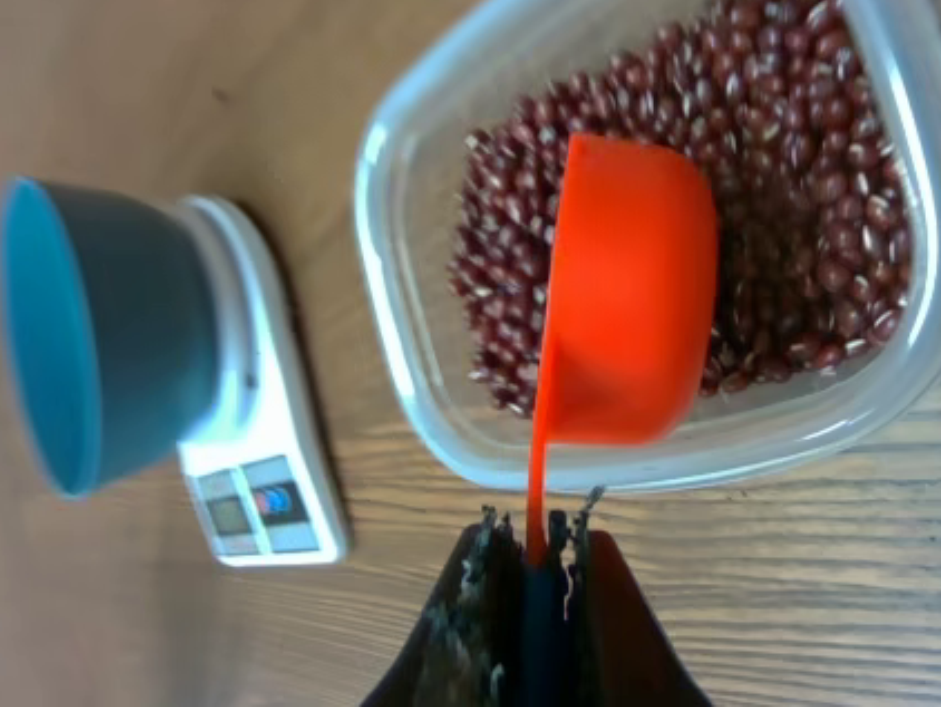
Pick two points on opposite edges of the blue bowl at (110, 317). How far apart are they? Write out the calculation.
True span ≈ 13.9 cm
Edge pixels: (83, 188), (139, 468)
Span in the image = √((139 - 83)² + (468 - 188)²) = 286 px
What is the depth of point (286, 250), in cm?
39.7
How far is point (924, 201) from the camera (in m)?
0.11
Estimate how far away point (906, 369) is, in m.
0.12
